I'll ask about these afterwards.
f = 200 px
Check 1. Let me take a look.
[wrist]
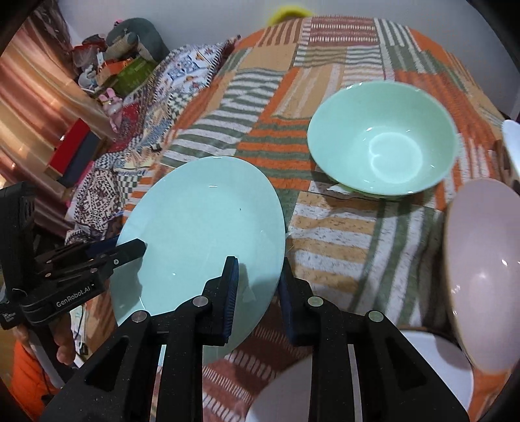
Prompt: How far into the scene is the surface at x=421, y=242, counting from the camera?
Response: 11.5 cm

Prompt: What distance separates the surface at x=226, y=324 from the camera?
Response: 7.5 cm

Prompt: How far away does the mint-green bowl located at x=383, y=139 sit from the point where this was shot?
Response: 17.1 cm

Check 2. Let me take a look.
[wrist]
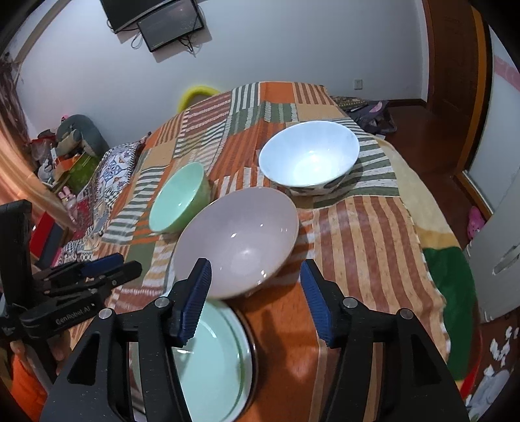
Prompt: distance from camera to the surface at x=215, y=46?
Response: 95.8 cm

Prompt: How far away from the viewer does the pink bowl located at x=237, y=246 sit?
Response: 26.4 cm

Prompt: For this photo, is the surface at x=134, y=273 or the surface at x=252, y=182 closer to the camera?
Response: The surface at x=134, y=273

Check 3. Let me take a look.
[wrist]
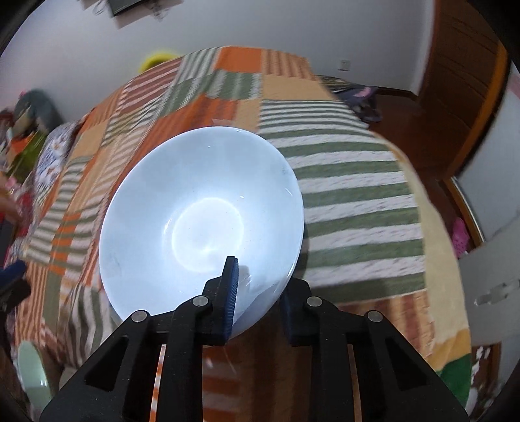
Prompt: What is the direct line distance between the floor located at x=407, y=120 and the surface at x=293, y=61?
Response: 135.1 cm

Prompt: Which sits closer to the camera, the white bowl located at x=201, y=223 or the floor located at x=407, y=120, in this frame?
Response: The white bowl

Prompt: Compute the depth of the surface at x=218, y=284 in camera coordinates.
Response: 8.9 cm

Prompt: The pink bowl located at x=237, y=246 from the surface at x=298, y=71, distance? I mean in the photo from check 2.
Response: 144.8 cm

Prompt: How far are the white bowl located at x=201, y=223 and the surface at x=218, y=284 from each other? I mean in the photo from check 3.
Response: 7.1 cm

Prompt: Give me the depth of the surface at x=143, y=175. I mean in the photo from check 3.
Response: 14.4 cm

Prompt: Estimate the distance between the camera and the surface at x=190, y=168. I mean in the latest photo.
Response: 15.0 cm

